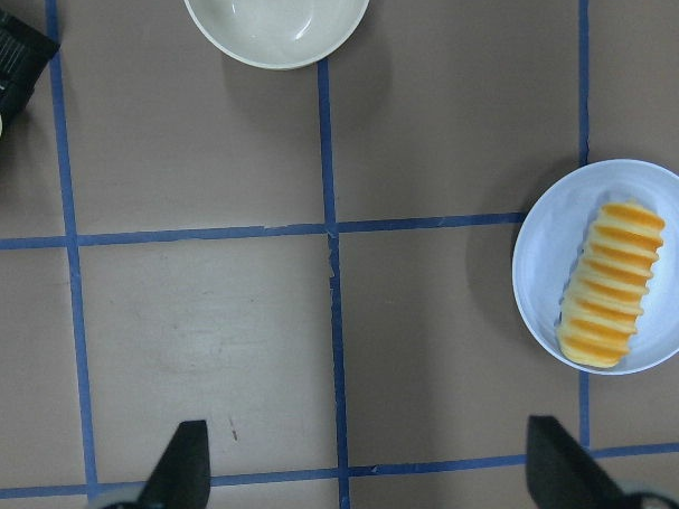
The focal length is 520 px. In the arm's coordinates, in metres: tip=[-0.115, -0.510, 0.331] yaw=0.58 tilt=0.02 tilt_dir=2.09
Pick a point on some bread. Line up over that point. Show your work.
Bread: at (611, 300)
Where the gripper would land: (336, 273)
Gap right in the image ~ 0.247 m
Gap up in the image ~ -0.022 m
Image right, in the arm's axes = (cos(yaw), sin(yaw)) = (cos(0.58), sin(0.58)) = (0.836, 0.548)
Image up, in the arm's axes = (-sin(yaw), cos(yaw)) = (-0.548, 0.836)
Move = gap right * image right + gap up * image up = 0.247 * (0.836, 0.548) + (-0.022) * (-0.548, 0.836) = (0.219, 0.117) m
New position = tip + move = (-0.115, -0.510) + (0.219, 0.117) = (0.104, -0.393) m
Length of the move = sqrt(0.219**2 + 0.117**2) = 0.248 m
Lined up already (within 0.02 m)? 0.248 >= 0.02, so no
